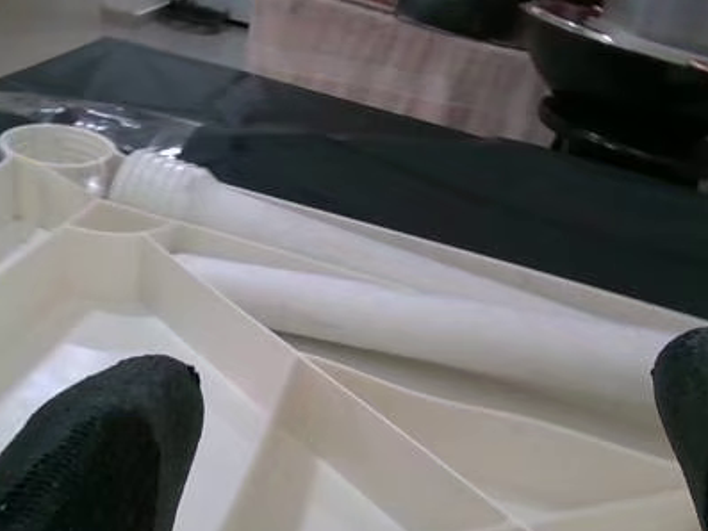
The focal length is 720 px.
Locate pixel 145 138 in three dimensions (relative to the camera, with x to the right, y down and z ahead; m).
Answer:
(-0.134, -0.081, 0.480)

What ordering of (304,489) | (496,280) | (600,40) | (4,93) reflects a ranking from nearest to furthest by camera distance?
(304,489) → (496,280) → (4,93) → (600,40)

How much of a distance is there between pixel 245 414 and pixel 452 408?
0.08 meters

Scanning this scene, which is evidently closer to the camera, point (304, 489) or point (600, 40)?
point (304, 489)

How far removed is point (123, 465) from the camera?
0.08 meters

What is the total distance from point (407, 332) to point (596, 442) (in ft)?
0.29

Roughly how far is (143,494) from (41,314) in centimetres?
23.9

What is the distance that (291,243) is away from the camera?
0.35 metres

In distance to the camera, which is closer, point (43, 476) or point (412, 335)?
point (43, 476)

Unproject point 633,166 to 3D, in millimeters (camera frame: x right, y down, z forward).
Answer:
(356, -124, 928)

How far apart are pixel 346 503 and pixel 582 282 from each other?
0.25 metres

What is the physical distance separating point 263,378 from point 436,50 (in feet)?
3.27

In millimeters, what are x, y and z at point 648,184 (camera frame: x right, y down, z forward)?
(279, -76, 691)

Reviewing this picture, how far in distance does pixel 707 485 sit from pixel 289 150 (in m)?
0.46

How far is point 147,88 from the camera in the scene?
59.1 centimetres

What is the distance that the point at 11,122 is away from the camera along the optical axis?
465 millimetres

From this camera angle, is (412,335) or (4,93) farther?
(4,93)

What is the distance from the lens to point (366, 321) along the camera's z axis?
31.1 centimetres

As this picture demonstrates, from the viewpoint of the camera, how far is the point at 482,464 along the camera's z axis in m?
0.27

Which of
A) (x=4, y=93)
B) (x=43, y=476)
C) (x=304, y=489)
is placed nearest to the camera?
(x=43, y=476)

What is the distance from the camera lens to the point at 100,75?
59.5cm

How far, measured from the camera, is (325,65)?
1216mm

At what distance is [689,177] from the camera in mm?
927
